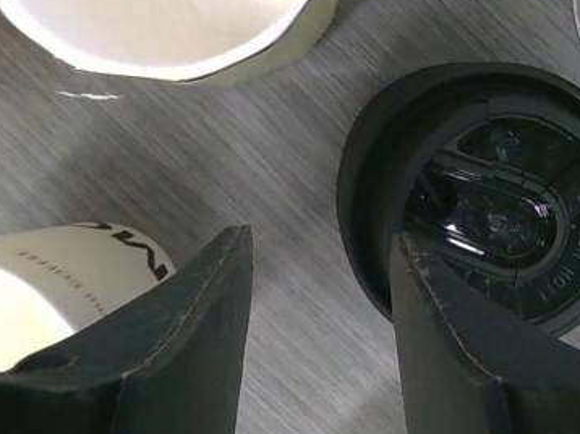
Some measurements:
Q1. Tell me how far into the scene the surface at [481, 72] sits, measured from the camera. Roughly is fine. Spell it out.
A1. seven inches

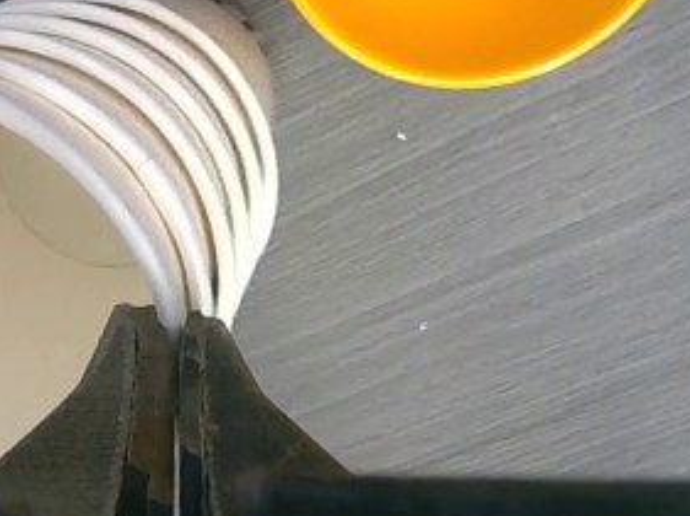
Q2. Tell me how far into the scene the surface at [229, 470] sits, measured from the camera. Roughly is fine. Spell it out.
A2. three inches

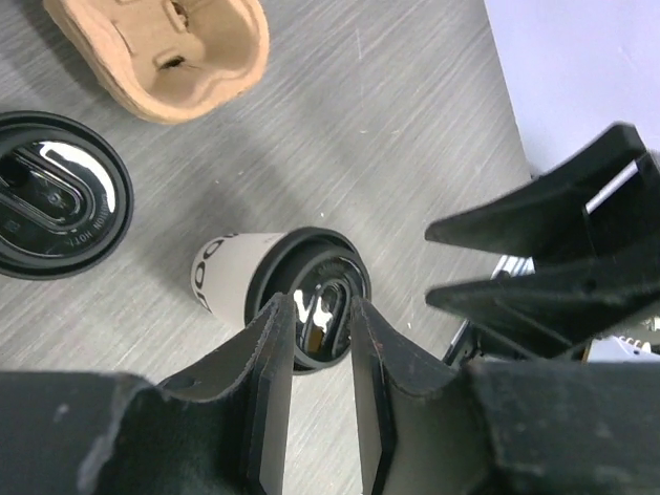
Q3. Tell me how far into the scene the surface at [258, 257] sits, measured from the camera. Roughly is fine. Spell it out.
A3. nine inches

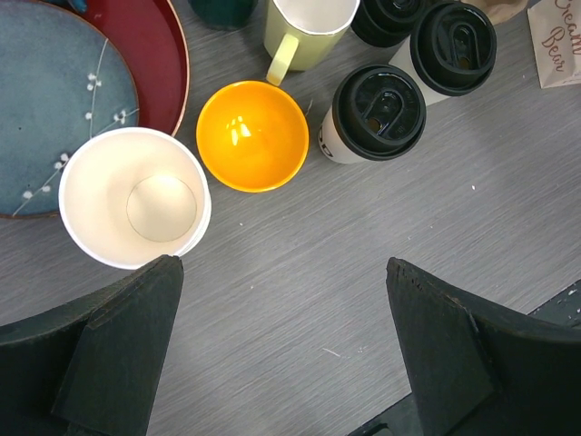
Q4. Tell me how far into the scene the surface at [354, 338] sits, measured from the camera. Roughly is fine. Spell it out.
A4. seventeen inches

